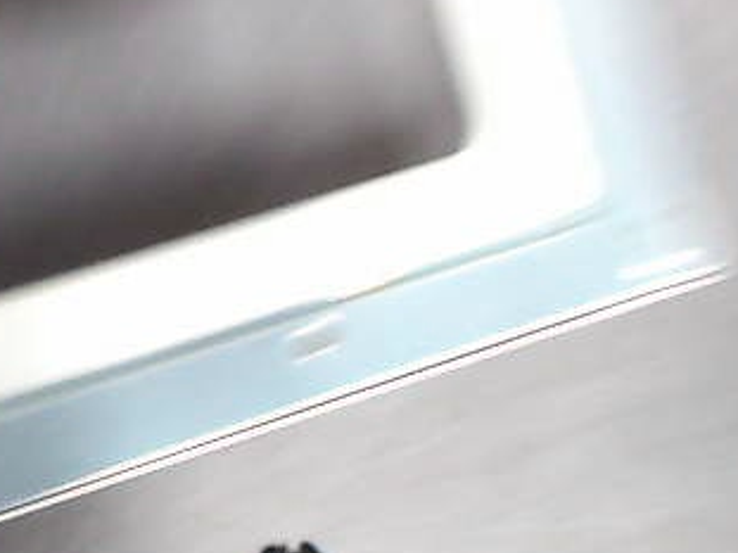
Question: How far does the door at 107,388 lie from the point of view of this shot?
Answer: 8.5in

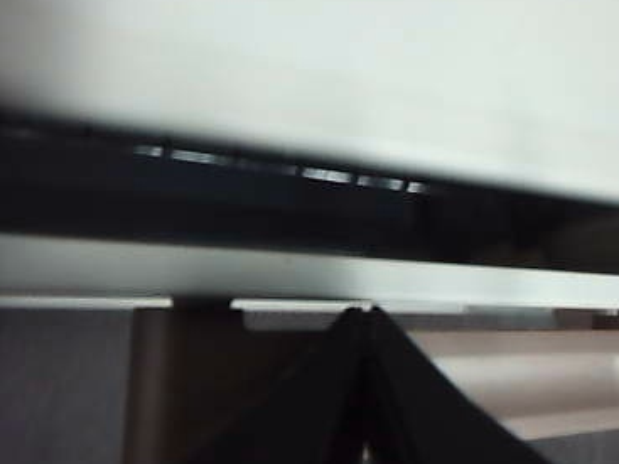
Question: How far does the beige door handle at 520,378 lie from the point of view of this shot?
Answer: 6.8in

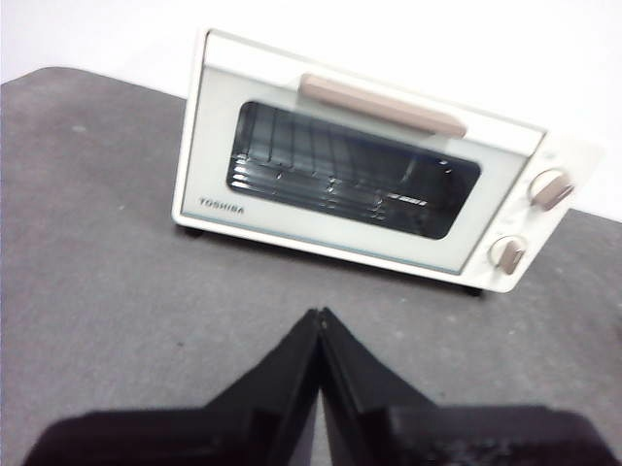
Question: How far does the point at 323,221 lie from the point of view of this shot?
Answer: 16.8in

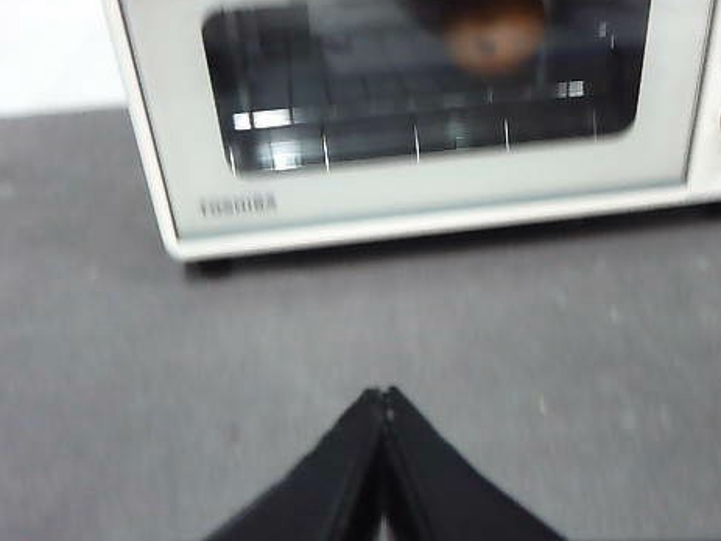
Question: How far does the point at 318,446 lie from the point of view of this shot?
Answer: 4.2in

